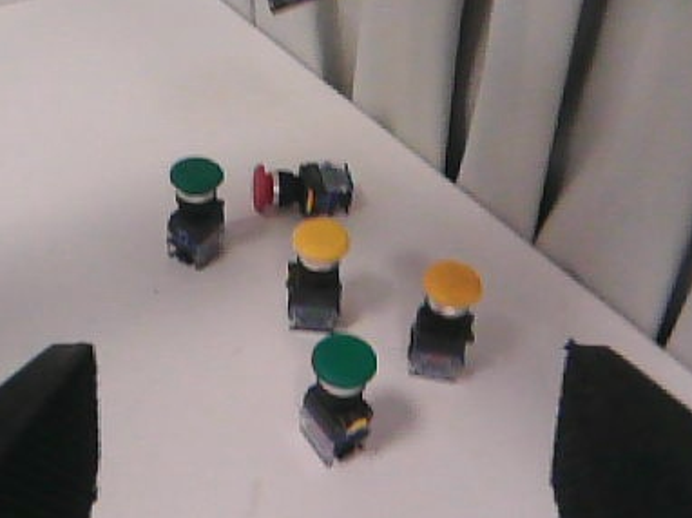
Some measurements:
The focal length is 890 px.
The z-distance from the camera to pixel 643,424 is 9cm.
The z-distance from the camera to pixel 174,357 is 60cm.
The z-distance from the camera to pixel 461,345 is 60cm.
